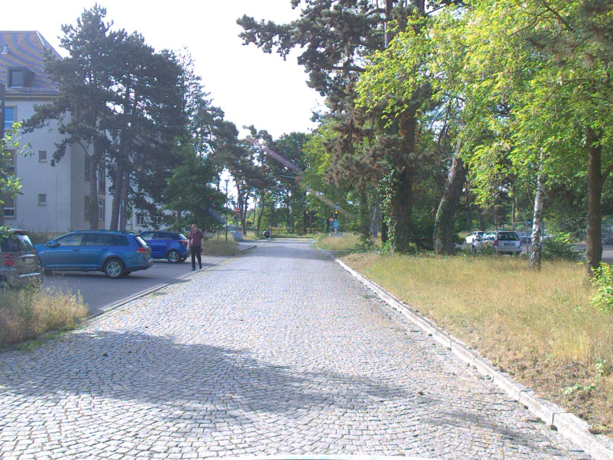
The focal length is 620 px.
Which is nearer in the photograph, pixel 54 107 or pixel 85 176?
pixel 54 107

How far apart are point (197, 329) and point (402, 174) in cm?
1844

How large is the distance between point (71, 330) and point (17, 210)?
4628 centimetres

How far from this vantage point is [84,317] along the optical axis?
36.0 ft

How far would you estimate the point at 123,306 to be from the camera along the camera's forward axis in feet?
44.6

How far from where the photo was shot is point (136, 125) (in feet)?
153

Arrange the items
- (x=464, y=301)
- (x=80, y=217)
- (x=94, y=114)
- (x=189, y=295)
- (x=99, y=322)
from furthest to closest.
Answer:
(x=80, y=217) > (x=94, y=114) > (x=189, y=295) > (x=464, y=301) > (x=99, y=322)

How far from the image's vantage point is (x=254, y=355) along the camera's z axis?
25.4ft

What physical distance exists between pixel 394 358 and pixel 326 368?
1.10m

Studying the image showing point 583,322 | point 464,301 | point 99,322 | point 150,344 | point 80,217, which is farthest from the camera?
point 80,217

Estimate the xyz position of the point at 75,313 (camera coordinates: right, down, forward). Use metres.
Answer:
(-3.99, 1.37, 10.65)

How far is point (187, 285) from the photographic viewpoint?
18.1 m

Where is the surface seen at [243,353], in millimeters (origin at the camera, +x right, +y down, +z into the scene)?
(-807, 1491, 7857)

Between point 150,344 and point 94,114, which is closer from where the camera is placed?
point 150,344

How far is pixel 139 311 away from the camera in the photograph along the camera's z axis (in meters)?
12.2

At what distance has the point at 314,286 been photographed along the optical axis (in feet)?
57.8

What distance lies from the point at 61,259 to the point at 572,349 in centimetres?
1698

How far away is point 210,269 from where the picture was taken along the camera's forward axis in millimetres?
26110

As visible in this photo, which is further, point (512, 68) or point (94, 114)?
point (94, 114)

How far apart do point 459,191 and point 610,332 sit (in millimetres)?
21082

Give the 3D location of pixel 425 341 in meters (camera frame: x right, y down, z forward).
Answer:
(1.78, 1.59, 9.30)

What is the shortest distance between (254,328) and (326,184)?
25318 mm

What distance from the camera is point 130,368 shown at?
22.7 ft
